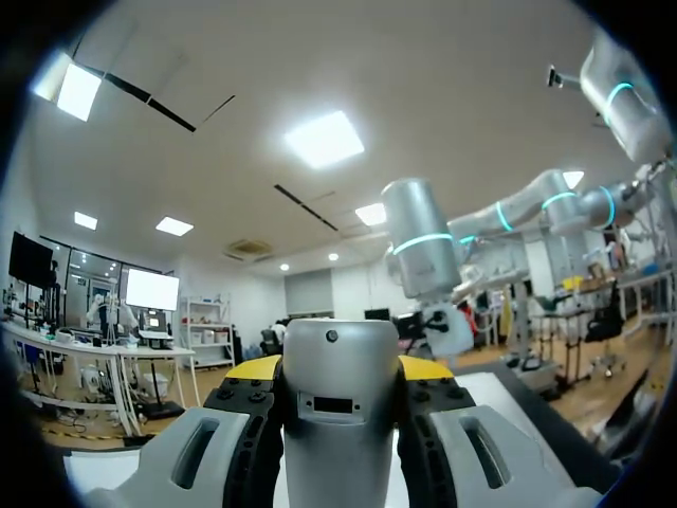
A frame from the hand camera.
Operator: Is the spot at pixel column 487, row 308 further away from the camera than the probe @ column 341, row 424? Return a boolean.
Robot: True
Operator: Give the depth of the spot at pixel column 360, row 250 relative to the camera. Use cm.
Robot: 494.5 cm
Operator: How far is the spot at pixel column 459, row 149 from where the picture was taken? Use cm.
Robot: 209.1 cm
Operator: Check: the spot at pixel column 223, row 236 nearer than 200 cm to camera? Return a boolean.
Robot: False
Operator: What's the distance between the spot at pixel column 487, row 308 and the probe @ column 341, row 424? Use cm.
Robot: 530.8 cm
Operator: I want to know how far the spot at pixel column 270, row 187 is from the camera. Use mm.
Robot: 2609 mm
